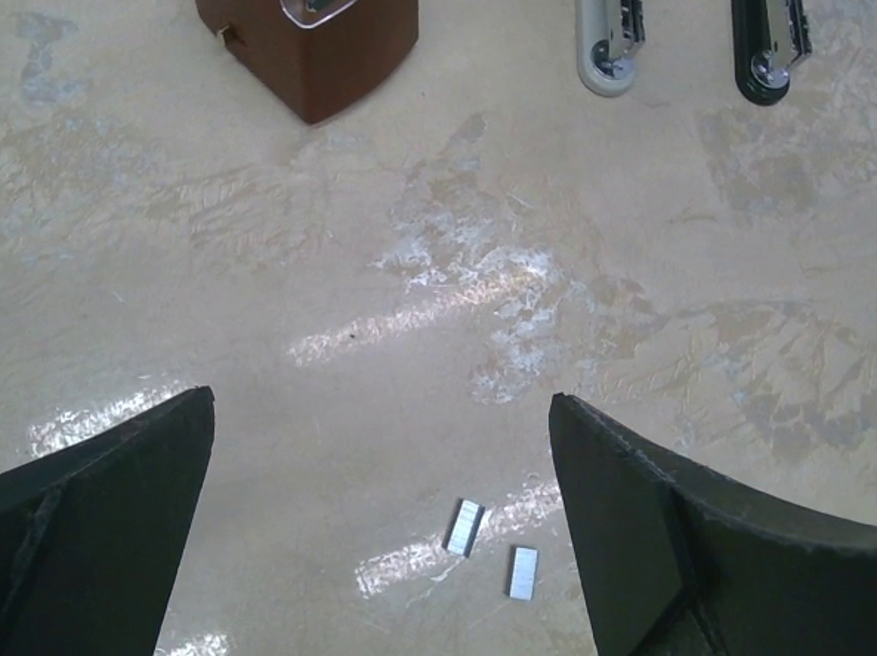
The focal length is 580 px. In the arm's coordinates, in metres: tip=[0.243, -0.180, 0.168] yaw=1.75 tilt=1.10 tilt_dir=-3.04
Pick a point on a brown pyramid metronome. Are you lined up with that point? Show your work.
Brown pyramid metronome: pixel (320, 24)
Going straight down, the gripper lands at: (350, 433)
Gap right in the picture: about -0.023 m
Gap up in the picture: about 0.183 m
Picture right, in the arm's axes = (cos(yaw), sin(yaw)) = (cos(1.75), sin(1.75)) = (-0.178, 0.984)
Picture up, in the arm's axes = (-sin(yaw), cos(yaw)) = (-0.984, -0.178)
Move = gap right * picture right + gap up * picture up = -0.023 * (-0.178, 0.984) + 0.183 * (-0.984, -0.178) = (-0.176, -0.055) m
Target = tip + move = (0.243, -0.180) + (-0.176, -0.055) = (0.067, -0.235) m
Length of the move = sqrt((-0.176)^2 + (-0.055)^2) = 0.184 m
Lined up (within 0.02 m)? 0.184 >= 0.02, so no
